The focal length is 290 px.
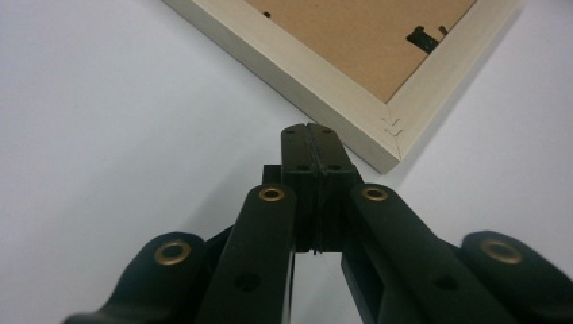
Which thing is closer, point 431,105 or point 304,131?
point 304,131

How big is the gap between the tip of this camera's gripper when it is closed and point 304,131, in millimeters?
12

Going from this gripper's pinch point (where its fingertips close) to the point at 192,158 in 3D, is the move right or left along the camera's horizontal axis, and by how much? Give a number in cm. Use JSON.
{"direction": "left", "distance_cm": 5.1}

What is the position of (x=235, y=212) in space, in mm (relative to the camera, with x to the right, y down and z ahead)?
(-24, 24, 137)

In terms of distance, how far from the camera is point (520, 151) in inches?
6.85

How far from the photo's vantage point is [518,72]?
203 millimetres

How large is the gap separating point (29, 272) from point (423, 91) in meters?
0.21

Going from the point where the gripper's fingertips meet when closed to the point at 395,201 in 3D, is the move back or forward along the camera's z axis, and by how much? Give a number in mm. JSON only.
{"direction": "back", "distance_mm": 32}

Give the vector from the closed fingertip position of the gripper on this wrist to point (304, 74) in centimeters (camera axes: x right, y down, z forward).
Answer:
(0.5, -4.2, 5.0)

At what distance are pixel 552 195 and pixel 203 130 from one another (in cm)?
19.6

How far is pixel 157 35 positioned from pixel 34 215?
11.4 centimetres

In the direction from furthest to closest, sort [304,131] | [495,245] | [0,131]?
[0,131] → [304,131] → [495,245]

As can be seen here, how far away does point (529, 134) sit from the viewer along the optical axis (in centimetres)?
18.0

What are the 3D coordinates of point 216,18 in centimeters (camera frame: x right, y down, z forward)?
(-3.9, -8.1, 16.3)

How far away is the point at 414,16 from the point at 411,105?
85 millimetres

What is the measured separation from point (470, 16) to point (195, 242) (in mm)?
235

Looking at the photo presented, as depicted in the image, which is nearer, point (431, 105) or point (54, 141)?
point (54, 141)

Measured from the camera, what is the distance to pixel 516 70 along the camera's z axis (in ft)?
0.67

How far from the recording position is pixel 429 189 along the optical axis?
0.509 feet

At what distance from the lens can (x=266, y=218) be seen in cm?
7.0

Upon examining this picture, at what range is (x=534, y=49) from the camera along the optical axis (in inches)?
8.45

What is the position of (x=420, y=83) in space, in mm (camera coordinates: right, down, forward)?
(79, -47, 172)

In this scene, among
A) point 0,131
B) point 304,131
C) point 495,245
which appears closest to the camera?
point 495,245

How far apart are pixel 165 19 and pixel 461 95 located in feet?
0.63

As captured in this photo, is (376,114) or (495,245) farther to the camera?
(376,114)

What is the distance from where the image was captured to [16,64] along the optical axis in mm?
154

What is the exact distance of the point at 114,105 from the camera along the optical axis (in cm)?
15.1
